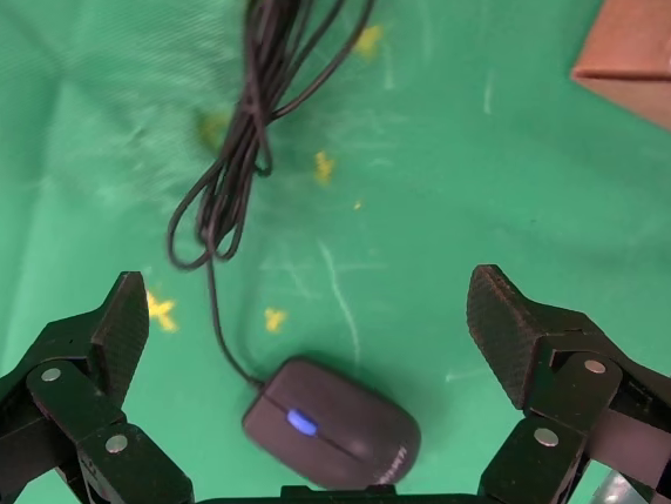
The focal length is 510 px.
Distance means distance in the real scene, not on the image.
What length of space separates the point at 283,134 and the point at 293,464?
189mm

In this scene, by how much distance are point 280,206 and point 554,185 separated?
16.0cm

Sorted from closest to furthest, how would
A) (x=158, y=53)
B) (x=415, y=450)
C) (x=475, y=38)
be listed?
(x=158, y=53) → (x=475, y=38) → (x=415, y=450)

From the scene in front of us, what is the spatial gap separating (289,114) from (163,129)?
0.056 meters

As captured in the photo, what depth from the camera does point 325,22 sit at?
22.1 centimetres

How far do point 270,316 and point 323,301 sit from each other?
3.0cm

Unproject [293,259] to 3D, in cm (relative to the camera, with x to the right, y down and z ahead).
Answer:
(-2.2, 0.4, 25.8)

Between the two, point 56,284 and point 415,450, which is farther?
point 415,450

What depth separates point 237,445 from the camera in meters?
0.287

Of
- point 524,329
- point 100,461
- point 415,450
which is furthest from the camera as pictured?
point 415,450

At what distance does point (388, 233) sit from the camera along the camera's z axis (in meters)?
0.274

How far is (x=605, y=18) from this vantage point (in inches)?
10.50

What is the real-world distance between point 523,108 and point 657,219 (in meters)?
0.137

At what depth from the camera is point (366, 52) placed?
9.22 inches

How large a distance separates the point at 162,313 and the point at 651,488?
0.199m

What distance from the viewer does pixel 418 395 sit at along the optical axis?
32.5cm

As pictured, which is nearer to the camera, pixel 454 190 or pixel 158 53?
pixel 158 53

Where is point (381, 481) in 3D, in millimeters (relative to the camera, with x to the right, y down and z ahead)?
(28, 143, 323)

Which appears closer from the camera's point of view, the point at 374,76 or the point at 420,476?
the point at 374,76

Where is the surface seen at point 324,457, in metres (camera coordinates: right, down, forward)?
(-0.007, 0.121, 0.301)

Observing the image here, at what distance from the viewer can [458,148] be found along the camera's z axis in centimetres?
27.1

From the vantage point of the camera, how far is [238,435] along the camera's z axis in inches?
11.23

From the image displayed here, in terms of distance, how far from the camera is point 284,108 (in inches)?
8.78
